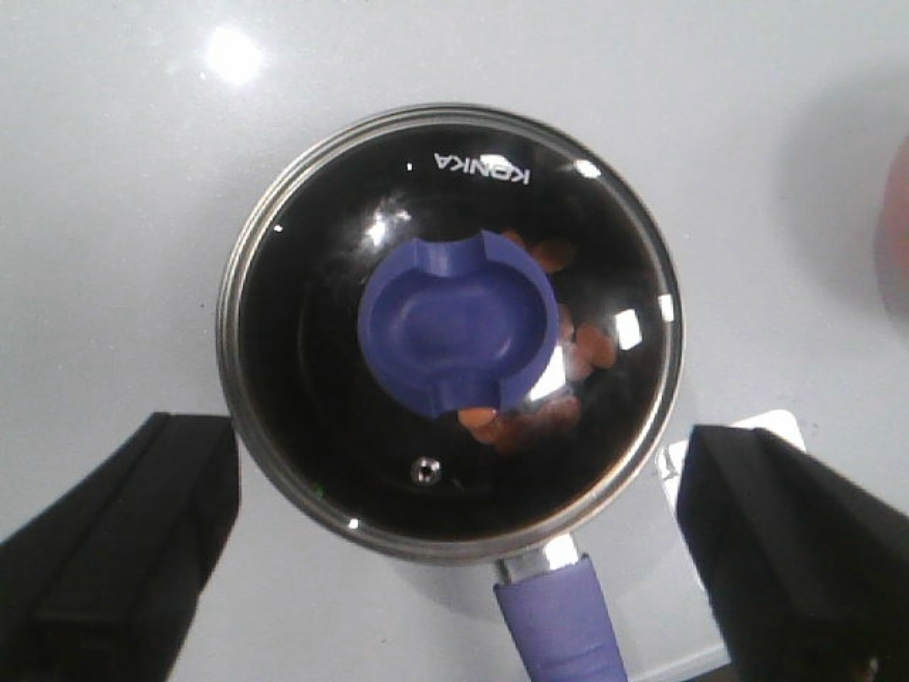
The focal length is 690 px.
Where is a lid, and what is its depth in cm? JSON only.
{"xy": [448, 327], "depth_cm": 21.3}
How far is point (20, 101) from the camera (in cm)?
35.3
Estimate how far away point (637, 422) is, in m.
0.255
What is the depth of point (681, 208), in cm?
35.5
